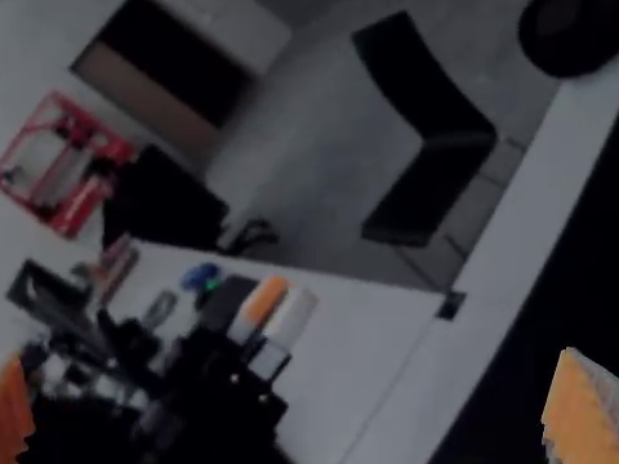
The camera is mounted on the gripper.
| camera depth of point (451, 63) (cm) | 397 |
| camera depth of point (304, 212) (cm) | 434 |
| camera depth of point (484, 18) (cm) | 398 |
